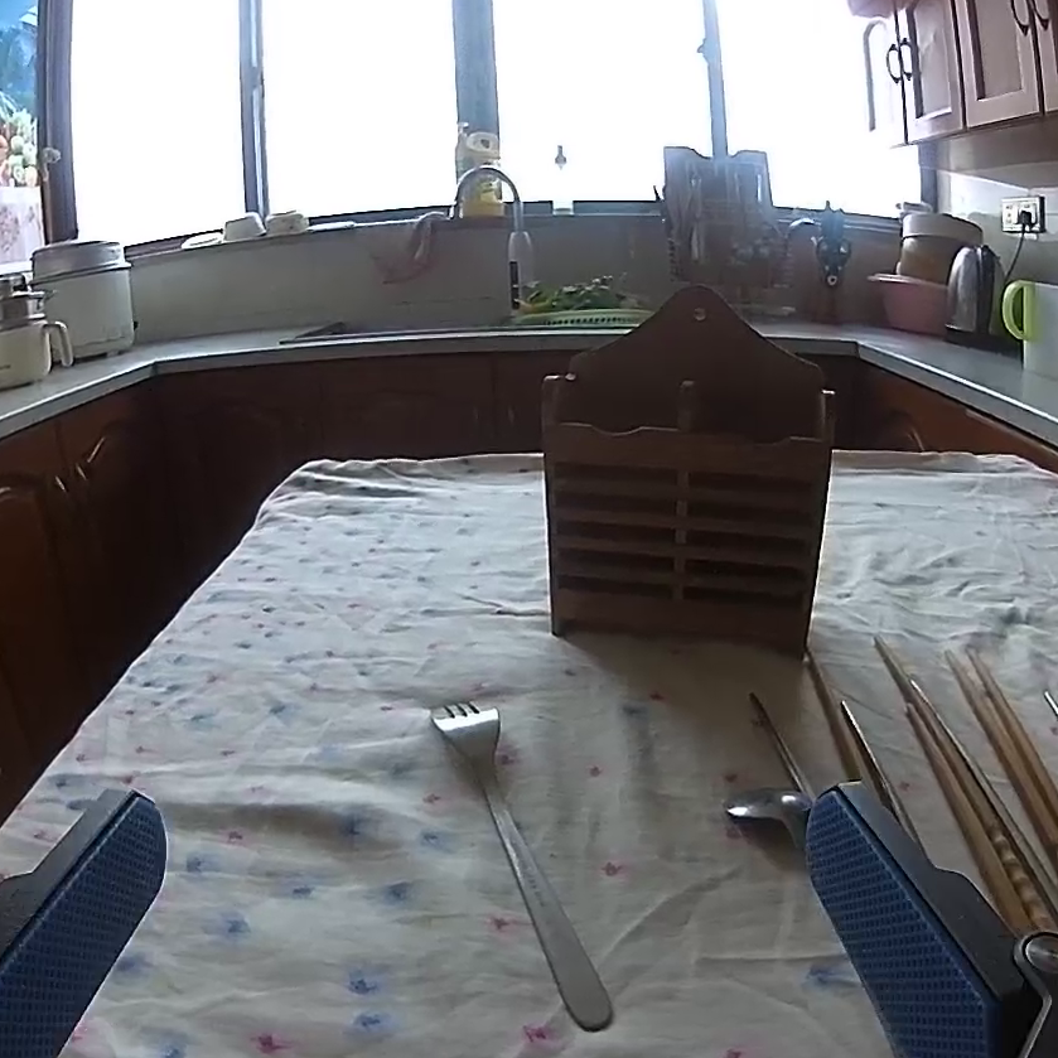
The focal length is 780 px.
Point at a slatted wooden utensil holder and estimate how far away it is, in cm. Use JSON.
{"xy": [690, 435], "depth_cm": 36.3}
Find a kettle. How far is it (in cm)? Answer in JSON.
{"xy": [976, 276], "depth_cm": 129.6}
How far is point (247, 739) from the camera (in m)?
0.339
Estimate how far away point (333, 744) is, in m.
0.334
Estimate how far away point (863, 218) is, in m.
1.812
